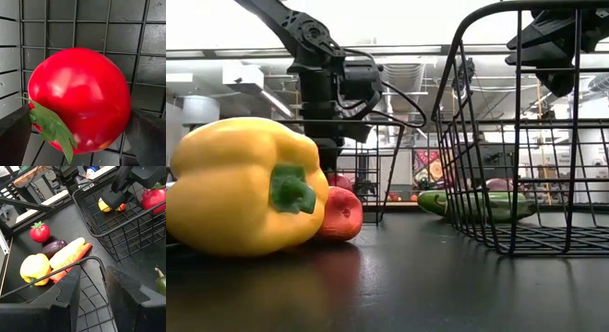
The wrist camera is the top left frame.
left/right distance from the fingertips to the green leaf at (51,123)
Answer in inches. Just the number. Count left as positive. 0.6
